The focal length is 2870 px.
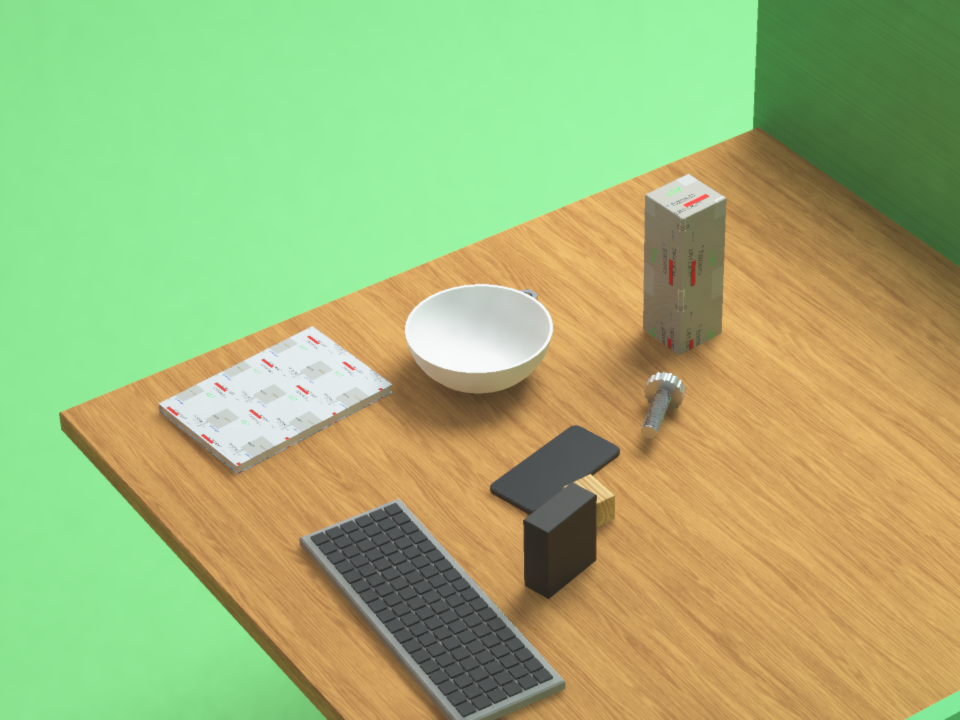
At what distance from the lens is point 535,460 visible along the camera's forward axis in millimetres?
3350

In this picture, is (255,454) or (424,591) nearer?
(424,591)

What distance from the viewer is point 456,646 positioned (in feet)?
10.134

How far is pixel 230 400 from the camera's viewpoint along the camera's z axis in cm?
344.6

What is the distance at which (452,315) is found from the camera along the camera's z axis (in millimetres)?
3536

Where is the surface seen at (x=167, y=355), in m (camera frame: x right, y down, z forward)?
(-0.498, -0.007, 4.576)

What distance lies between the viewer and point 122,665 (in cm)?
400.7

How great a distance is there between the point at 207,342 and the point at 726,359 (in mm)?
1318

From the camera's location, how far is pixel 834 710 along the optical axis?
3.022 metres

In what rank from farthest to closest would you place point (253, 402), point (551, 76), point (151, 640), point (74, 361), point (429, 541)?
point (551, 76) → point (74, 361) → point (151, 640) → point (253, 402) → point (429, 541)

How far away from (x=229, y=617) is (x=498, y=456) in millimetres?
843

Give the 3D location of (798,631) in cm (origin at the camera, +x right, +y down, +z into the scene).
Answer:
(34.6, 29.5, 312.0)

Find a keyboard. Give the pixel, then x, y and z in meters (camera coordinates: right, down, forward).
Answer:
[431, 614], at (-0.053, 0.278, 3.130)

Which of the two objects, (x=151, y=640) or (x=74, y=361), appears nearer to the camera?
(x=151, y=640)

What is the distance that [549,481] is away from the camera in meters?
3.319

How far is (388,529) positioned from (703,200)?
56.1 cm

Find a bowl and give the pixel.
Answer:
(479,337)

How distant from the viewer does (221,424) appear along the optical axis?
11.187 ft

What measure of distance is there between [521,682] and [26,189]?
218.8 centimetres
